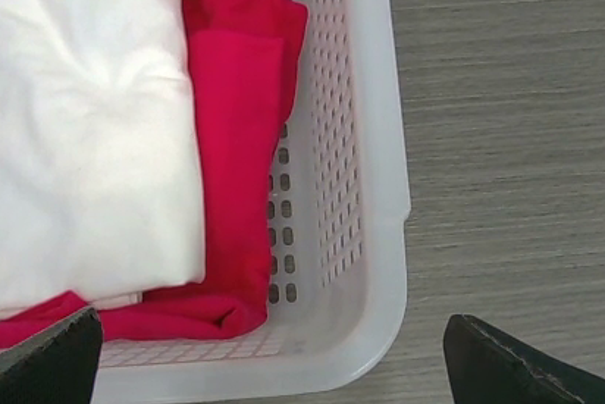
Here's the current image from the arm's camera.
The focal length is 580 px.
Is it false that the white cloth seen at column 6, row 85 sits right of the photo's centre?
Yes
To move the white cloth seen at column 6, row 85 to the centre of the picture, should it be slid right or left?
Right
